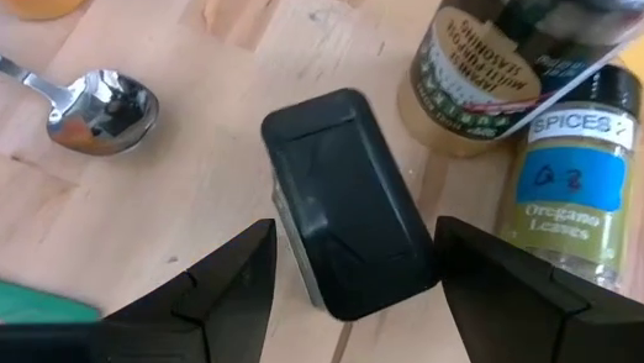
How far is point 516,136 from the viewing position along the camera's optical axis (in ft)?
0.650

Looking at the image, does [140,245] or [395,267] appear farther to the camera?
[140,245]

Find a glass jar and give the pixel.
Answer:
(526, 43)

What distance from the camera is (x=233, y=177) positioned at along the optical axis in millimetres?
185

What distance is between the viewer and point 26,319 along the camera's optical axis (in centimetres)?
16.1

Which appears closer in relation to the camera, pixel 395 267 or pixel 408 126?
pixel 395 267

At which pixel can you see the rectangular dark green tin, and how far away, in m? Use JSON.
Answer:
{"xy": [347, 204], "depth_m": 0.100}

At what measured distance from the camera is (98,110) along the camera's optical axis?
0.557ft

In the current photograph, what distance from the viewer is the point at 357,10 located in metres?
0.214

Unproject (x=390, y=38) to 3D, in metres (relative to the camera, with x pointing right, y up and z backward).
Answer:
(0.036, 0.075, -0.211)

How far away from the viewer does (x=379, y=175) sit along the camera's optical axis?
0.102m

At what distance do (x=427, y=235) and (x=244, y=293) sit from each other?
0.159ft

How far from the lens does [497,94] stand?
0.135m

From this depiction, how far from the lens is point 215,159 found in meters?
0.186

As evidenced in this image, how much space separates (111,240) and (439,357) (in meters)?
0.148

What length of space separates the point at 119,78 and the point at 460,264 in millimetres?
164

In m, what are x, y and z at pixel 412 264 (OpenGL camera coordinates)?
(0.022, -0.020, -0.097)

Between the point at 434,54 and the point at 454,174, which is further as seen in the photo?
the point at 454,174

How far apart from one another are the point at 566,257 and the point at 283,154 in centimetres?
11.0
